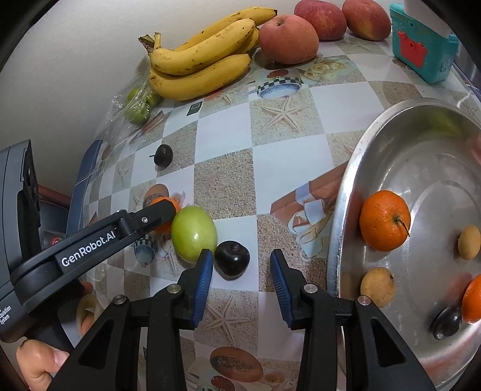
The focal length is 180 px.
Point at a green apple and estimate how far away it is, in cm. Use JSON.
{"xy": [194, 233], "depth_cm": 12.9}
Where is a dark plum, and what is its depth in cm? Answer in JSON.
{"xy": [232, 259], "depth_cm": 12.4}
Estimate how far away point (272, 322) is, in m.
0.118
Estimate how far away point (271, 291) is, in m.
0.126
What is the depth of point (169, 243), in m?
0.181
